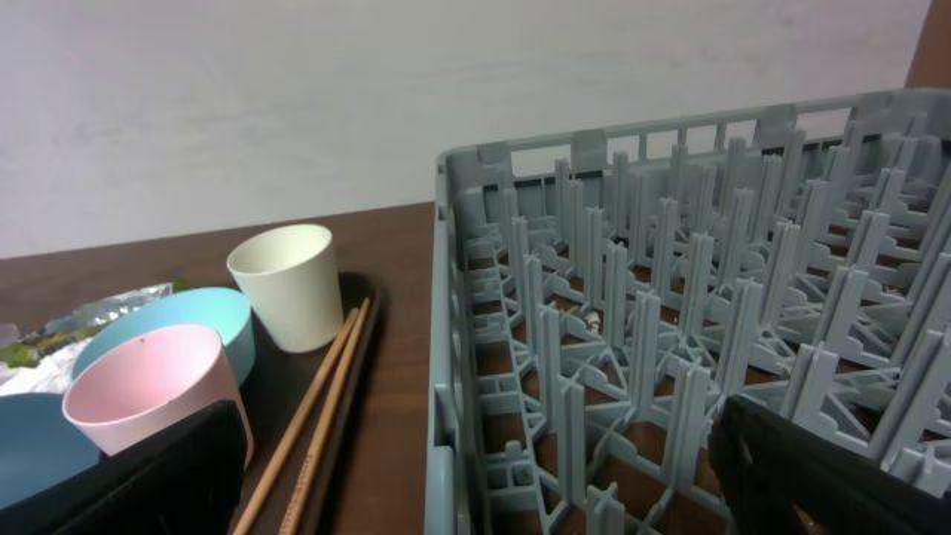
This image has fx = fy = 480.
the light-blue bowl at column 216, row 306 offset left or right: 8.2 in to the left
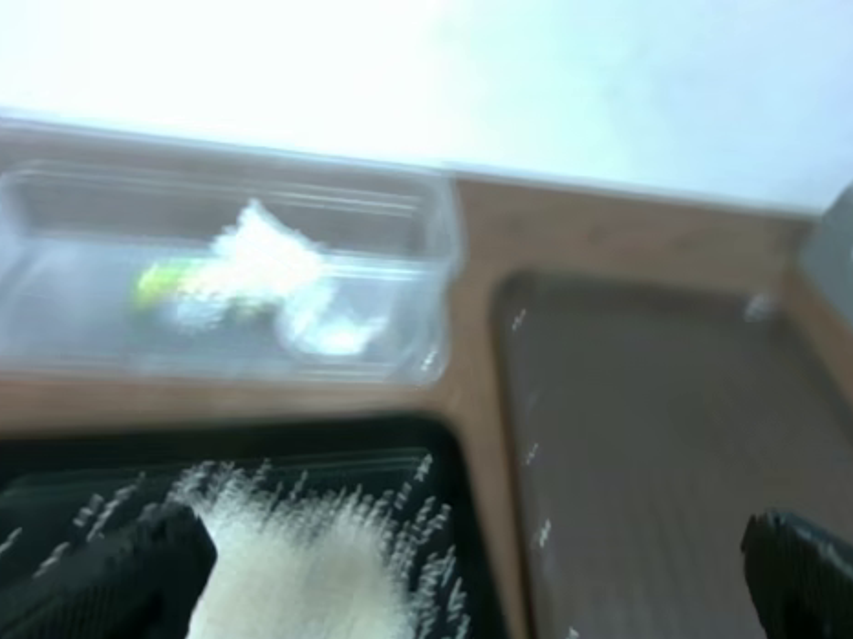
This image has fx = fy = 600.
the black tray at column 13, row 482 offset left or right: 9.9 in to the left
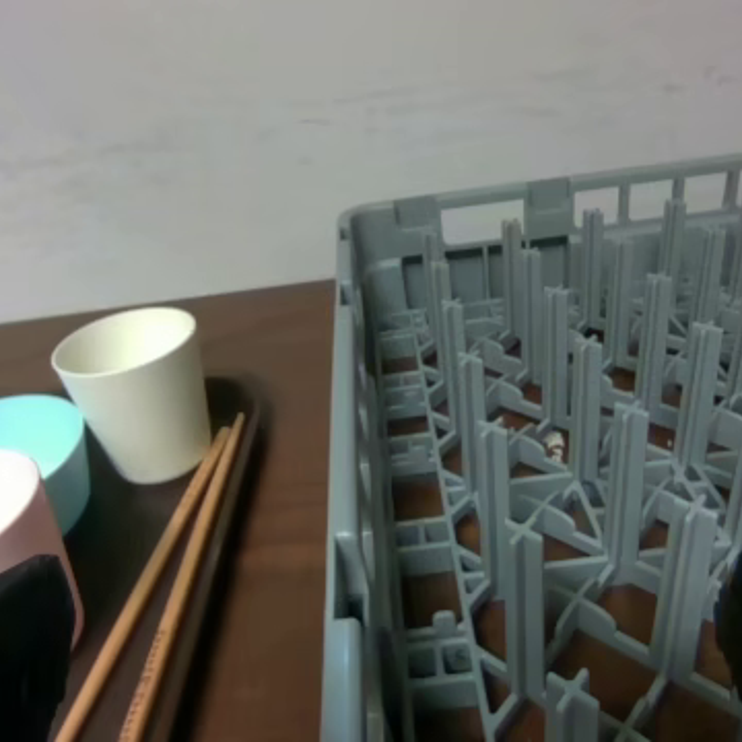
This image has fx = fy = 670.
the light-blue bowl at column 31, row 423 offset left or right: 8.2 in to the left
